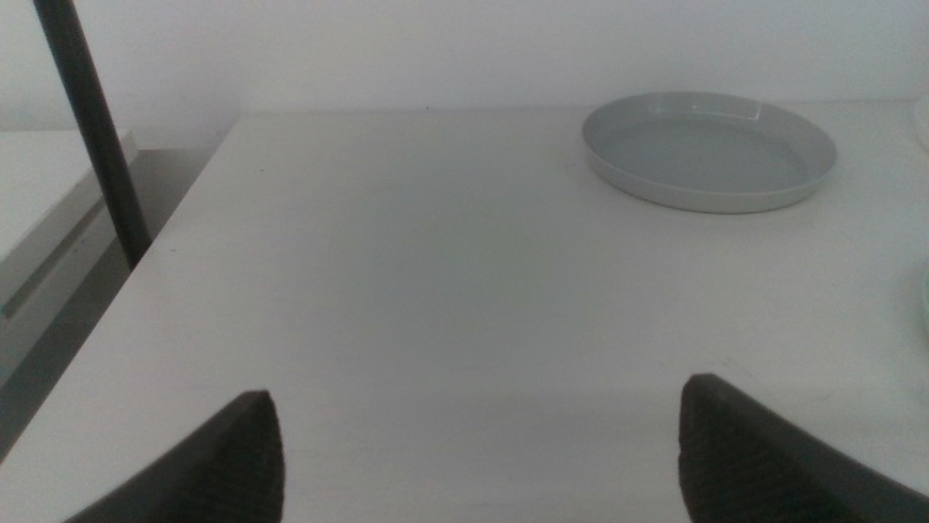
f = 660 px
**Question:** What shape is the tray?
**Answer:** The tray is round with a low rim.

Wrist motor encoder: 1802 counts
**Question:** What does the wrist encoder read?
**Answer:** 1802 counts

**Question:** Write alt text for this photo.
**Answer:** A mostly bare white tabletop seen from a robot gripper, with a shallow grey dish near the back.

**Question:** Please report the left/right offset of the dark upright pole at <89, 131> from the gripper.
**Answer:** Best guess: 22.7 cm left.

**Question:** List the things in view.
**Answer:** Table, grey round dish, dark pole, gripper fingers, wall

